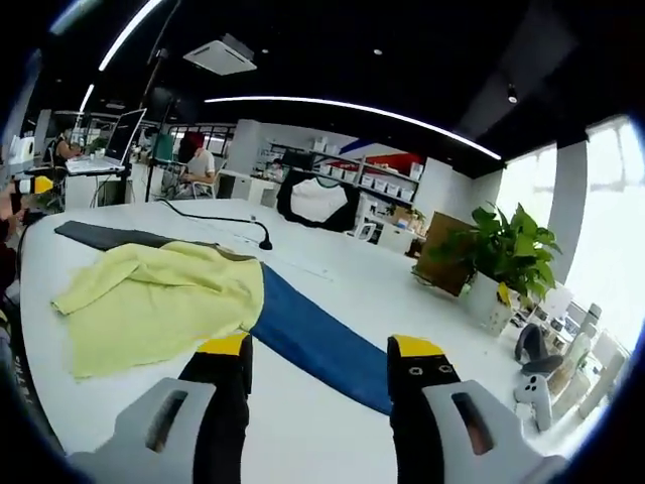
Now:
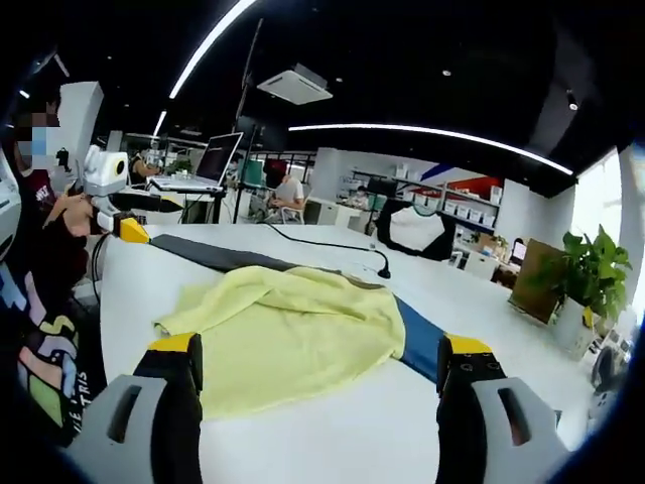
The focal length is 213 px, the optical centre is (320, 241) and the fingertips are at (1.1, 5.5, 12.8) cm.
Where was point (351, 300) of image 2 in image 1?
[213, 273]
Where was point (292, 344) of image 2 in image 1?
[150, 315]
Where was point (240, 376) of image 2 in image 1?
[104, 343]
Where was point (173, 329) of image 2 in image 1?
[63, 307]
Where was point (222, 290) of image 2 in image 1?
[100, 268]
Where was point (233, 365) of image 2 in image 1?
[99, 336]
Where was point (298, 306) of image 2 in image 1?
[161, 279]
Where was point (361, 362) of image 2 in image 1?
[204, 331]
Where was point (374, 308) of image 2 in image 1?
[235, 279]
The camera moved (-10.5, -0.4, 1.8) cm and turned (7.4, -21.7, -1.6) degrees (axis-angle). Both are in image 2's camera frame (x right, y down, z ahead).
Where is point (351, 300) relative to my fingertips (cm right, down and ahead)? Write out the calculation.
Same point in image 1: (213, 273)
Lens distortion: too large to triangulate
Estimated depth: about 34.3 cm
Right of the camera: about 5.1 cm
Down from the camera: about 10.0 cm
From the fingertips = (right, down, depth) - fingertips = (5.1, 10.0, 34.3) - (1.1, 5.5, 12.8) = (4.0, 4.5, 21.5) cm
Between the fingers? no
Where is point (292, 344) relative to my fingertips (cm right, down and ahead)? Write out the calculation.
Same point in image 1: (150, 315)
Lens distortion: too large to triangulate
Estimated depth: about 22.9 cm
Right of the camera: about -3.3 cm
Down from the camera: about 12.2 cm
From the fingertips = (right, down, depth) - fingertips = (-3.3, 12.2, 22.9) - (1.1, 5.5, 12.8) = (-4.4, 6.7, 10.1) cm
Between the fingers? no
